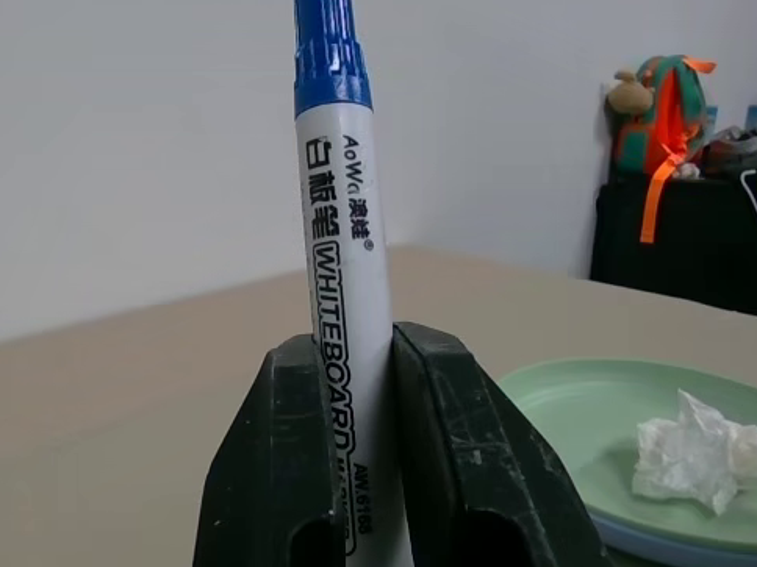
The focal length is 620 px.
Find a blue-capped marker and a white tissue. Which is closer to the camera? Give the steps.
Blue-capped marker: pixel (343, 216), depth ≈ 9.6 cm
White tissue: pixel (704, 458), depth ≈ 30.1 cm
Compare the depths: 9.6 < 30.1
Closer: blue-capped marker
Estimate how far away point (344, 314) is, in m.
0.09
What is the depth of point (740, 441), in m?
0.30
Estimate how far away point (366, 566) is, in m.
0.09
